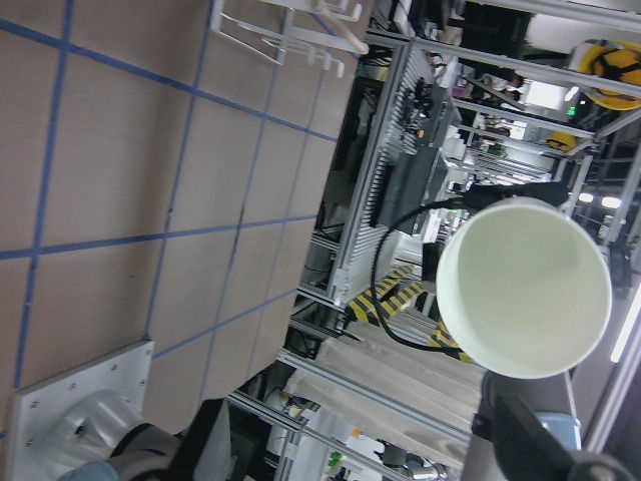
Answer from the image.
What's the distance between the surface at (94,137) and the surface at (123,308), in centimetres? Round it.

I get 25 cm.

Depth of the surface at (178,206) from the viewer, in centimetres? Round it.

About 69 cm.

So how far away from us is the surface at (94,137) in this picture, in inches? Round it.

Its depth is about 21 in.

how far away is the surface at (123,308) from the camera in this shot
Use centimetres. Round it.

Estimated at 66 cm.

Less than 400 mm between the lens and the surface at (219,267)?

Nope

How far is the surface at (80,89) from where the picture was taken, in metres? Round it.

Around 0.49 m.

